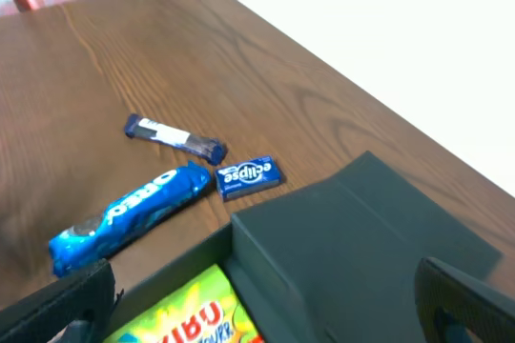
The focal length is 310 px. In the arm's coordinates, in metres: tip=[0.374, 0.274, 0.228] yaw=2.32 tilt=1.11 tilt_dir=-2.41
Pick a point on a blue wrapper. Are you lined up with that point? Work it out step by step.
Blue wrapper: at (95, 237)
Going straight down, the gripper lands: below the picture
Offset right in the picture ≈ -0.157 m
Offset up in the picture ≈ 0.108 m
Picture right, in the arm's axes = (cos(yaw), sin(yaw)) = (cos(2.32), sin(2.32)) = (-0.681, 0.732)
Picture up, in the arm's axes = (-sin(yaw), cos(yaw)) = (-0.732, -0.681)
Move = offset right × picture right + offset up × picture up = -0.157 × (-0.681, 0.732) + 0.108 × (-0.732, -0.681) = (0.028, -0.188) m
Target = tip + move = (0.374, 0.274) + (0.028, -0.188) = (0.402, 0.086) m
Distance to move = √(0.028² + (-0.188)²) = 0.190 m
Lined up (within 0.02 m)? 0.190 ≥ 0.02, so no
